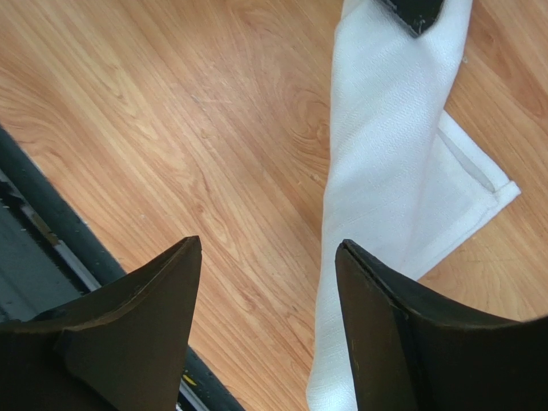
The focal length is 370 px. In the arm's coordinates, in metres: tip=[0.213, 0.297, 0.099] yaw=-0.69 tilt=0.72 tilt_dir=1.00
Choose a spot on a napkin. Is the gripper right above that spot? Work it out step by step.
Napkin: at (396, 170)
Going straight down, the gripper lands at: (283, 208)
Offset right in the image ≈ 0.063 m
Offset up in the image ≈ 0.025 m
Image right, in the arm's axes = (cos(yaw), sin(yaw)) = (cos(-0.69), sin(-0.69)) = (0.771, -0.637)
Image up, in the arm's axes = (-sin(yaw), cos(yaw)) = (0.637, 0.771)
Move = offset right * image right + offset up * image up = 0.063 * (0.771, -0.637) + 0.025 * (0.637, 0.771) = (0.064, -0.021) m
Target = tip + move = (0.213, 0.297) + (0.064, -0.021) = (0.277, 0.276) m
Distance to move = sqrt(0.064^2 + (-0.021)^2) = 0.067 m
Lined up (within 0.02 m)? 0.067 >= 0.02, so no
